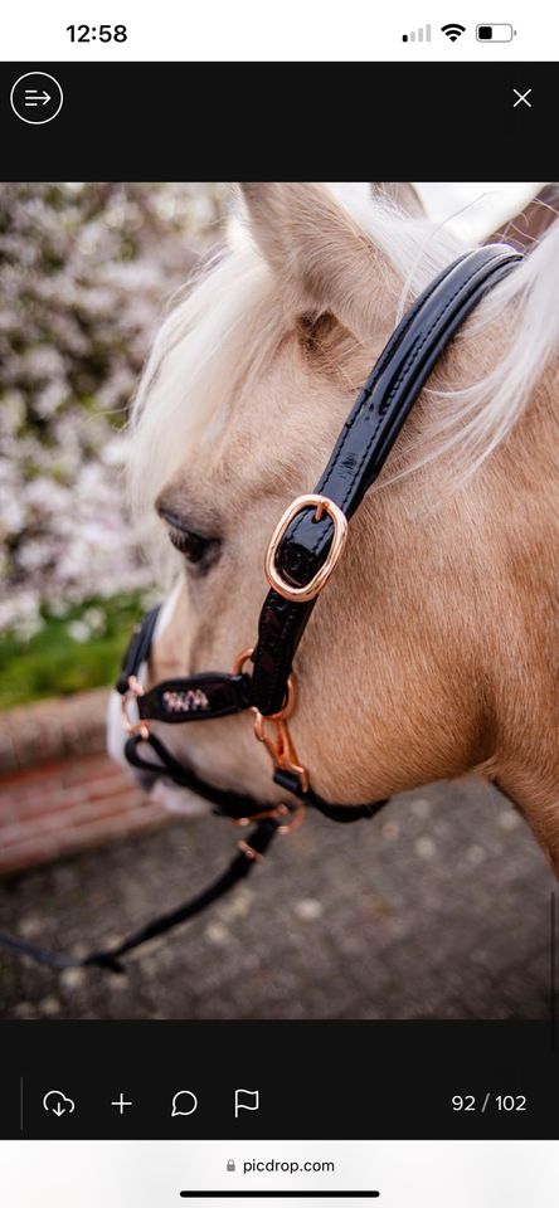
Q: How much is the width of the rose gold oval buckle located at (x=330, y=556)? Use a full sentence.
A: The rose gold oval buckle located at (x=330, y=556) measures 1.3in across.
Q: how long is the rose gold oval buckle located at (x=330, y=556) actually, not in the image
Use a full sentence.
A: Tip to tip, the rose gold oval buckle located at (x=330, y=556) measures about 2.1in.
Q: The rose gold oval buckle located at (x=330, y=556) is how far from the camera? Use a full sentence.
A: The camera is separated from the rose gold oval buckle located at (x=330, y=556) by 16.9in.
